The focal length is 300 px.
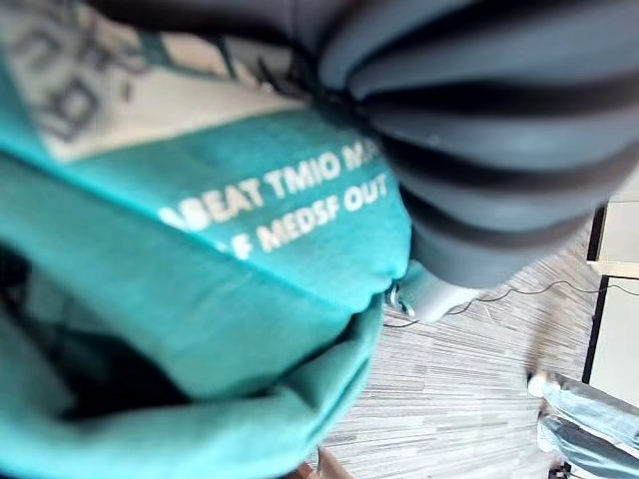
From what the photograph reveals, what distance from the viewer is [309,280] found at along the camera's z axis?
67 mm

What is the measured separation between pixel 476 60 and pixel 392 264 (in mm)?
51

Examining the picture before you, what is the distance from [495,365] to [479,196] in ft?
4.80

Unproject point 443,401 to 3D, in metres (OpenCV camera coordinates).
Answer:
(0.401, 0.536, 1.062)

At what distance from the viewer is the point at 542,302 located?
1.50 metres

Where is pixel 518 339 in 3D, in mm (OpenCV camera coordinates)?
(856, 413, 1373)

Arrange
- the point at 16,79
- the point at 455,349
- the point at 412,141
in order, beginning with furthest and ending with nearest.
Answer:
the point at 455,349 > the point at 412,141 > the point at 16,79

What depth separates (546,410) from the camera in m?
1.64

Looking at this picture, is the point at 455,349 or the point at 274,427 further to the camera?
the point at 455,349

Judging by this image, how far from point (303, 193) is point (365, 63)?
0.03 metres

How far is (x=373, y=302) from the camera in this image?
86 millimetres

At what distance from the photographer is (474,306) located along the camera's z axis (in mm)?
1122

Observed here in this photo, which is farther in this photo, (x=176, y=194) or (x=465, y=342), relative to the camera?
(x=465, y=342)

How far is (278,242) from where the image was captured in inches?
2.40

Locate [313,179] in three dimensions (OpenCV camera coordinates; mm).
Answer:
(-3, -15, 64)

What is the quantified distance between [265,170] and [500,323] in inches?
56.55

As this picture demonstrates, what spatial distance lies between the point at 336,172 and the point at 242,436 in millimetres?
58

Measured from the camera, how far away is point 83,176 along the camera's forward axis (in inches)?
1.76

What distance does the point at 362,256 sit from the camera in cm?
7.6

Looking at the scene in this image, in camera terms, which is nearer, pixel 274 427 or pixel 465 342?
pixel 274 427

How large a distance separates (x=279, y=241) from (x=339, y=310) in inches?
0.99

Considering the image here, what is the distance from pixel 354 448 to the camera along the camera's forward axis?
0.86 metres

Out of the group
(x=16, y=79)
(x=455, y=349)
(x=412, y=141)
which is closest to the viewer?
(x=16, y=79)
